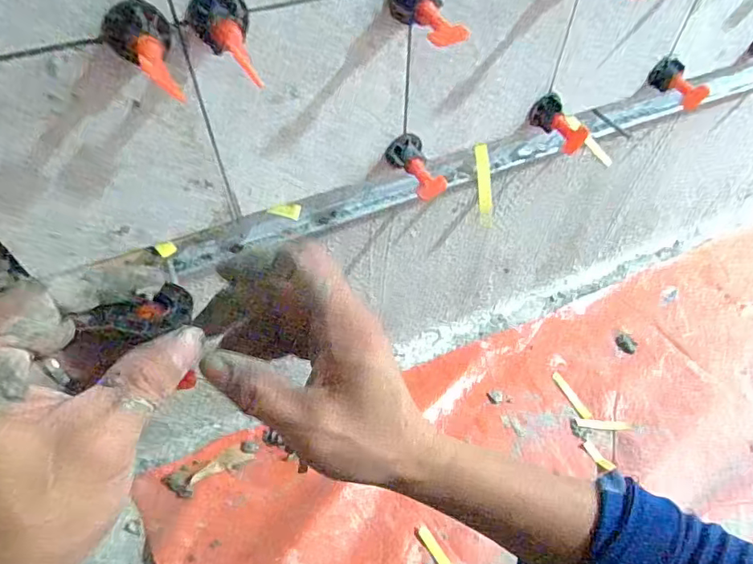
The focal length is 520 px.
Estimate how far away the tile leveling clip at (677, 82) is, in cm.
53.7
